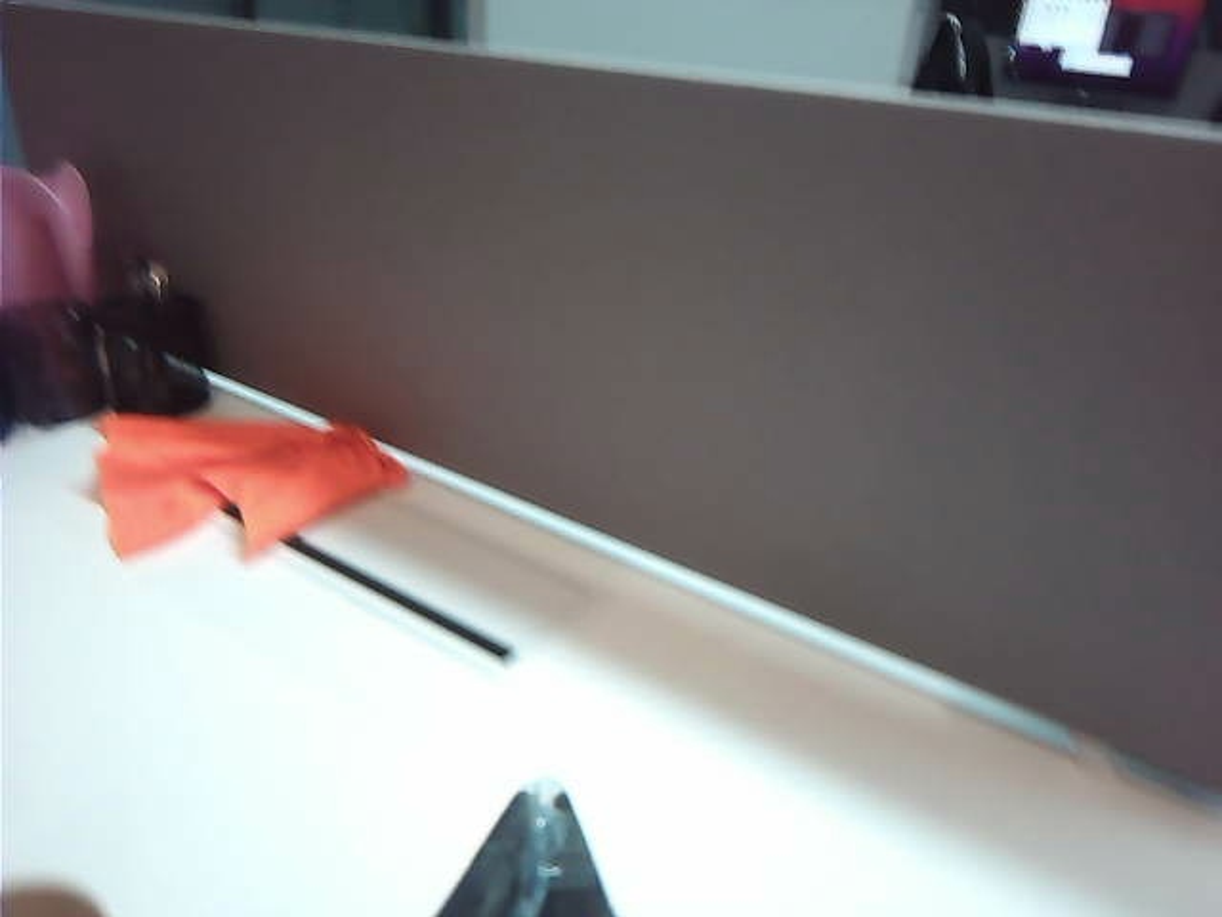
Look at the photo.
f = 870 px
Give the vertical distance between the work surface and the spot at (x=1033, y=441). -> 18.5 centimeters.
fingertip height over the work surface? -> 29.2 centimeters.
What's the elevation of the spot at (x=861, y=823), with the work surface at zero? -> 0.0 centimeters.
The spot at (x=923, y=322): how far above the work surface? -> 23.2 centimeters.
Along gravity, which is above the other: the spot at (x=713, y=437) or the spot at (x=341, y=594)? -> The spot at (x=713, y=437).
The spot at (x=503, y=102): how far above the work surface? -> 30.6 centimeters.
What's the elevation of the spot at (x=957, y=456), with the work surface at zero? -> 16.6 centimeters.
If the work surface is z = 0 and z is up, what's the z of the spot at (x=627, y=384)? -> 14.7 centimeters.
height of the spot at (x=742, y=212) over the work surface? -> 26.9 centimeters.
